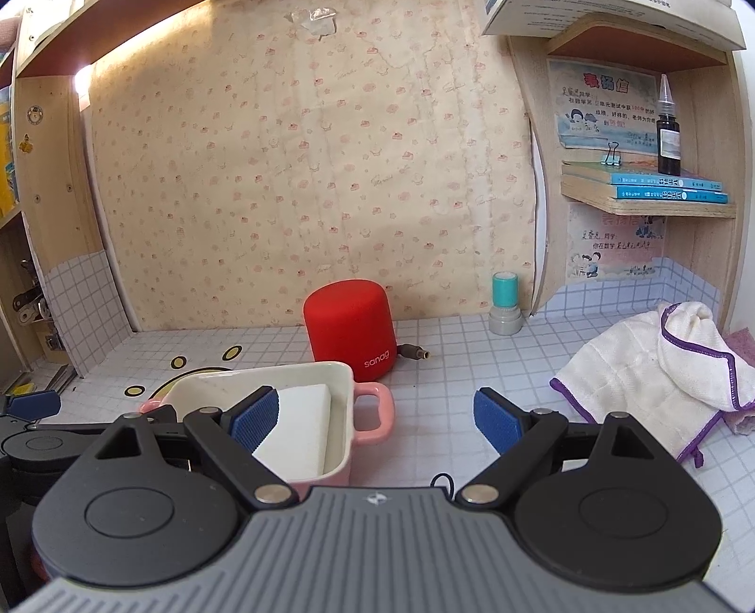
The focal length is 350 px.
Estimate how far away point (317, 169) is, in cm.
34.9
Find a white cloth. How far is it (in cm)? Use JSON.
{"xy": [664, 367], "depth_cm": 20.8}
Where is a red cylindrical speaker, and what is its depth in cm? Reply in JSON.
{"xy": [347, 316], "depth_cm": 28.4}
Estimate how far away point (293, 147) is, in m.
0.34
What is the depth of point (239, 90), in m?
0.31
